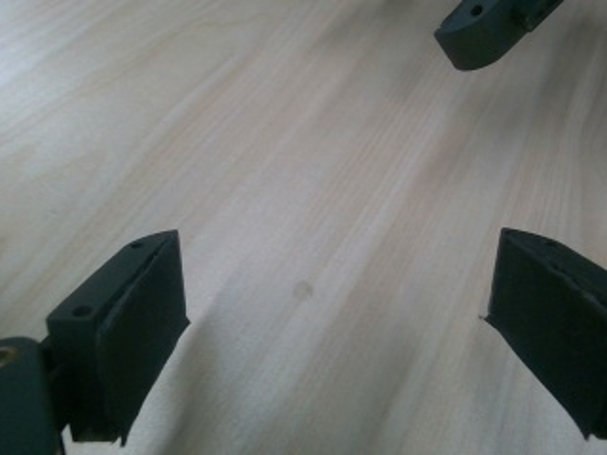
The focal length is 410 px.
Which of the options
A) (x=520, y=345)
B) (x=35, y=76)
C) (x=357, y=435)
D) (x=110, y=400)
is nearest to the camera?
(x=110, y=400)

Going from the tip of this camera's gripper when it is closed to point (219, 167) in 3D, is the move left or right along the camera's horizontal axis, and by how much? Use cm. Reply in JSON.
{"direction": "left", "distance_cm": 3.8}

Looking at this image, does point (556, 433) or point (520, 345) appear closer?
point (520, 345)

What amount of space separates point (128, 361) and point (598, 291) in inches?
3.14

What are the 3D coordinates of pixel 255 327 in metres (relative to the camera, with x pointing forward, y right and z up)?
(0.121, -0.014, -0.029)

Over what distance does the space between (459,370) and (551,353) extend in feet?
0.153

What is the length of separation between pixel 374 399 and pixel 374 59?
5.63 inches

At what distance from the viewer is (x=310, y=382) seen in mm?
115

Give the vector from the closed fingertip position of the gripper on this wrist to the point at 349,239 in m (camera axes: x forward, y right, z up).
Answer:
(0.025, 0.007, 0.003)

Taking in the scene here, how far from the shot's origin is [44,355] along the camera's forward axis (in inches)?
2.48

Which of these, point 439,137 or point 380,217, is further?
point 439,137

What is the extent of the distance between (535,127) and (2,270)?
0.665 ft

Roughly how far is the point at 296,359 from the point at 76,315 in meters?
0.067

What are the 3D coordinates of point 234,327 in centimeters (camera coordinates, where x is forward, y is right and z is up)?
(12.0, -2.0, -2.9)

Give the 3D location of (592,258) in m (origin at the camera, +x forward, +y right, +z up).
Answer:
(0.145, 0.101, -0.011)

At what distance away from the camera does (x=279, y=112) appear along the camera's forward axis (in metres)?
0.164

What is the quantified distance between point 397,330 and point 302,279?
33 millimetres

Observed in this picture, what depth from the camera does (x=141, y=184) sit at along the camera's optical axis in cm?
14.1

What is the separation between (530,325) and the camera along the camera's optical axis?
0.084 m

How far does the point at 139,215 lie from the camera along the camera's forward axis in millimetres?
135

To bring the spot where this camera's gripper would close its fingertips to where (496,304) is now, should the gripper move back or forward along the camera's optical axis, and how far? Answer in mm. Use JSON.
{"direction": "back", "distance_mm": 18}

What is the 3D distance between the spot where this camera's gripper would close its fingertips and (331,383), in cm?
3.6

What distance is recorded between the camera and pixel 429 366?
0.120 metres

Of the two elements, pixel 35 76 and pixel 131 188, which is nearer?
pixel 131 188

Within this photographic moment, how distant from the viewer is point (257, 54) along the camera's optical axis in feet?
0.590

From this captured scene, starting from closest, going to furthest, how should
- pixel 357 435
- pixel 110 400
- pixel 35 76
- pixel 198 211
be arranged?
1. pixel 110 400
2. pixel 357 435
3. pixel 198 211
4. pixel 35 76

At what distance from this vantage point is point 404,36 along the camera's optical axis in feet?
0.643
